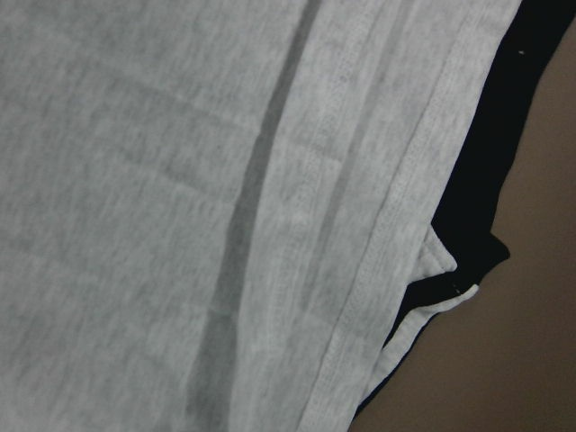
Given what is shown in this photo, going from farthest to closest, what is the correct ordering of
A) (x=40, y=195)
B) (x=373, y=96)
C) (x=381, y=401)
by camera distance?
1. (x=381, y=401)
2. (x=373, y=96)
3. (x=40, y=195)

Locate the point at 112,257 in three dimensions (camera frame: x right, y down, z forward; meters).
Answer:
(-0.060, 0.015, 0.141)

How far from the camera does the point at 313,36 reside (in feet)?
0.495

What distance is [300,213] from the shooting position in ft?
0.519

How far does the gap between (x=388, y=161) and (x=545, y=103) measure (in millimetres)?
85

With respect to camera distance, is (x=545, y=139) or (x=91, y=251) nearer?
(x=91, y=251)

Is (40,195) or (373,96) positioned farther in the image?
(373,96)

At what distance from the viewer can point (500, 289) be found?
19.9 centimetres

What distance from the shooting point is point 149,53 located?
0.446ft

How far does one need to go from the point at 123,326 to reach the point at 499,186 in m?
0.166

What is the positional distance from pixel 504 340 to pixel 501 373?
0.057 feet

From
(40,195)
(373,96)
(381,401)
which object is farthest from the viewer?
(381,401)

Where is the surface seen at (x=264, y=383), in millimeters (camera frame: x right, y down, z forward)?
(-10, 66, 163)

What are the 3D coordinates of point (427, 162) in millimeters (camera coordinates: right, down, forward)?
(57, -21, 171)

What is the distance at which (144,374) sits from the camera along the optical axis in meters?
0.149

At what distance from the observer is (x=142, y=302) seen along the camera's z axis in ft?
0.479

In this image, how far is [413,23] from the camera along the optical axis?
0.162m

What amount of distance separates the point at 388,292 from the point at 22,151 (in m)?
0.141

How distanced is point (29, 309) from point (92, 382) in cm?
3.3

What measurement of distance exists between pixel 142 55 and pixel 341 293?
0.113 metres

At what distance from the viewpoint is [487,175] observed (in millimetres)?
183

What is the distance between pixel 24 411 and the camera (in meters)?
0.138

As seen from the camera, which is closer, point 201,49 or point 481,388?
point 201,49
